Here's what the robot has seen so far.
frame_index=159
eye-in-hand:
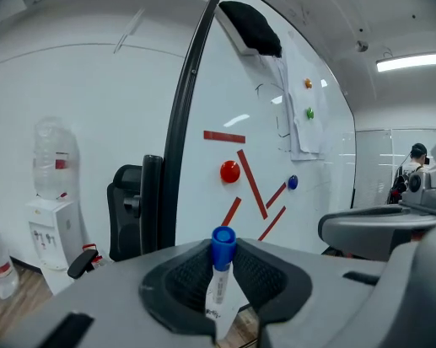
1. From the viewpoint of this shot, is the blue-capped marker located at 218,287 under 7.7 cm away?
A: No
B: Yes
A
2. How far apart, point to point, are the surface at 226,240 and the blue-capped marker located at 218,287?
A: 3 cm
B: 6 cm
B
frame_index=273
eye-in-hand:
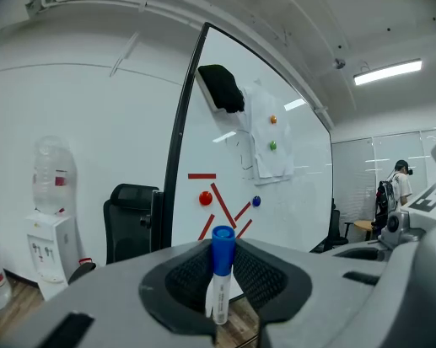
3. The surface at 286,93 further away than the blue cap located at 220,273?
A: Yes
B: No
A
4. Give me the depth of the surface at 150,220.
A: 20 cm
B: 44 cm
A
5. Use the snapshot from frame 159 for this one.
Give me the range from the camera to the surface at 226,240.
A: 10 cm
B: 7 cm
A
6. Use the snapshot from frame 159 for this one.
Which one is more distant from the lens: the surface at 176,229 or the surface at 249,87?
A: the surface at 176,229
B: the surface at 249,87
B
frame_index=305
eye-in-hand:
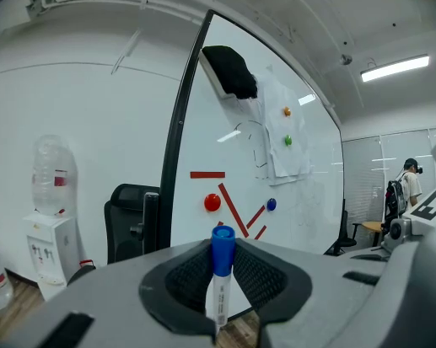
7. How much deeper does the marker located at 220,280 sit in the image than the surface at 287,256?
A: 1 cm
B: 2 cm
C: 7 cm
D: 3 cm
D
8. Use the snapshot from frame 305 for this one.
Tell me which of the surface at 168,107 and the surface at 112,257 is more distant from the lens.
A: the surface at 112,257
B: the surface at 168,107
B
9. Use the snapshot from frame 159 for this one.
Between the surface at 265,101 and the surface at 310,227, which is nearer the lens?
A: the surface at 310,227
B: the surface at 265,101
B
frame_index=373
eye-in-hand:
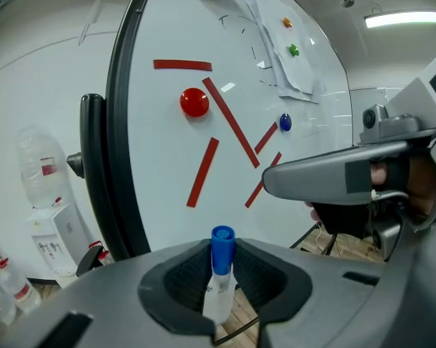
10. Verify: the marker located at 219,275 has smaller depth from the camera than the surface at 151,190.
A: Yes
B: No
A
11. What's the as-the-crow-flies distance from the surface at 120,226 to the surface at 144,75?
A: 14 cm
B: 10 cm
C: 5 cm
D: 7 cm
A
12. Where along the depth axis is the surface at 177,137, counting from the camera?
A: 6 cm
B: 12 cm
B
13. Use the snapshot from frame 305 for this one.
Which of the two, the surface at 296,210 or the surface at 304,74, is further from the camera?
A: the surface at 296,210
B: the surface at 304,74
B
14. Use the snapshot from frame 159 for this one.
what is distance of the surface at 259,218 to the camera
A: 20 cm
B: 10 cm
A
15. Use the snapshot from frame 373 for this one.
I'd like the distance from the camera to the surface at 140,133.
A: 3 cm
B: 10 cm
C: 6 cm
B
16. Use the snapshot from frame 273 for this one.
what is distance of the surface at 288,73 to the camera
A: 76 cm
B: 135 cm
B
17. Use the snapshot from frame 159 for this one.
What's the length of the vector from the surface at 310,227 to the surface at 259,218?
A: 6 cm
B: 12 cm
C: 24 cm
C
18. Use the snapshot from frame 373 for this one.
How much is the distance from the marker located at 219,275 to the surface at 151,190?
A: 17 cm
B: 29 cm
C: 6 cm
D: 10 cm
D
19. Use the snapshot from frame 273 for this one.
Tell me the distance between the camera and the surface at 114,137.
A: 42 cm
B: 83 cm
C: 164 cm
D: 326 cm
B
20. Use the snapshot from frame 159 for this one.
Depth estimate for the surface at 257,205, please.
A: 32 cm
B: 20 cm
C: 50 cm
B
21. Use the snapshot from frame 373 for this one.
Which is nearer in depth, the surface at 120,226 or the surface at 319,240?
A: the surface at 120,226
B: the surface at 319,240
A
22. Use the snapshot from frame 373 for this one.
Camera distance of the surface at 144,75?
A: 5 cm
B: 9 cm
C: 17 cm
B
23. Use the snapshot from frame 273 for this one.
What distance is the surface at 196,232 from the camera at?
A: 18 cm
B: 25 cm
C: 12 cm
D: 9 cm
B
